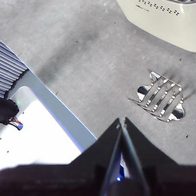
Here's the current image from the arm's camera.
[request] Which way, up or down in its own camera frame, should the end effector shift to point directly at the toaster at (179,8)?
[reply] Up
[request] Does the toaster at (179,8) appear on the left or right relative to the tool tip?
[reply] Right
[request] I need to line up with the rack at (161,98). How far sideways? Answer in m.
[reply] 0.082 m right
